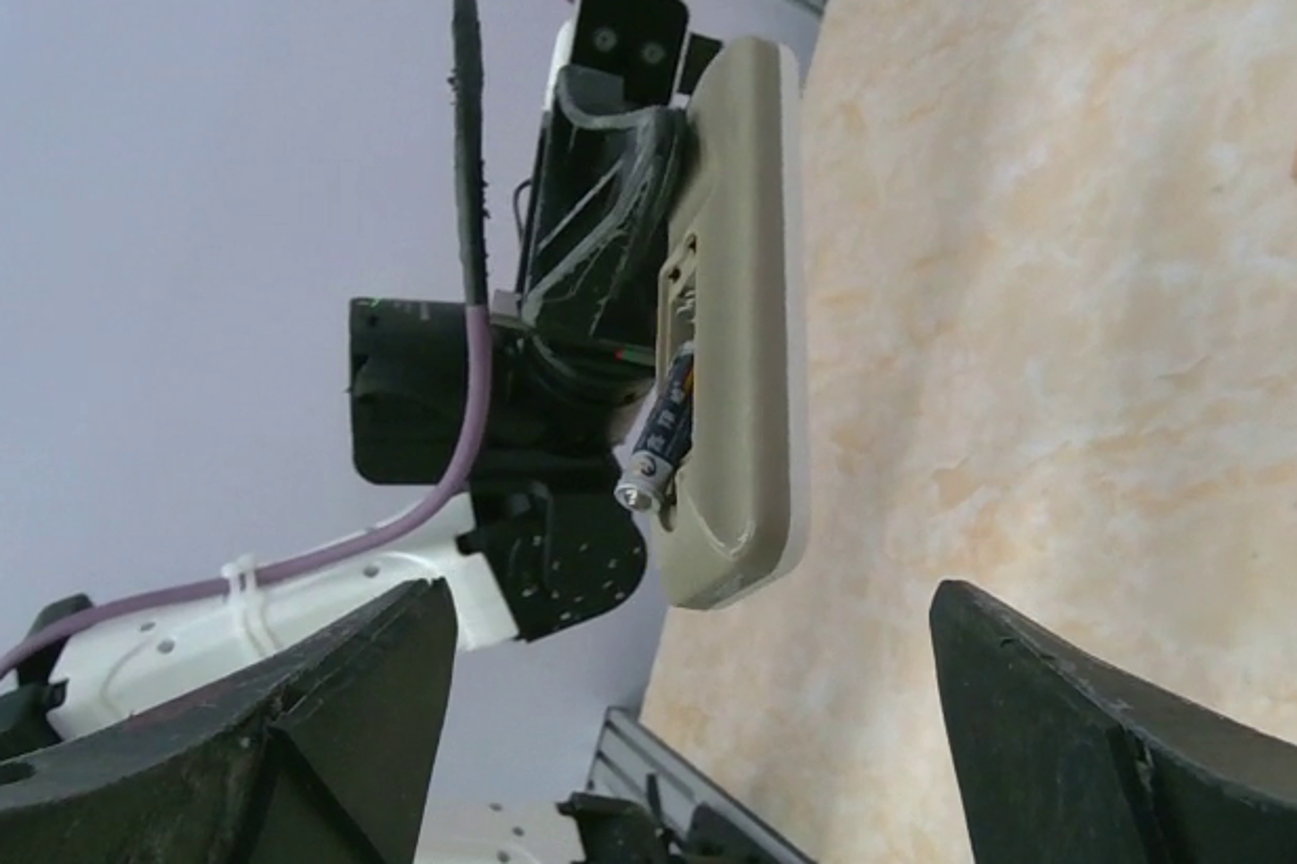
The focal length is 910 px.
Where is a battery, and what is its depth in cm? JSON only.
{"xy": [663, 442], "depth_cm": 19.2}
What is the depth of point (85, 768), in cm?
7.3
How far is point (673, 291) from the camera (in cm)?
21.1
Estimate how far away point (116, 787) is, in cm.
6.7
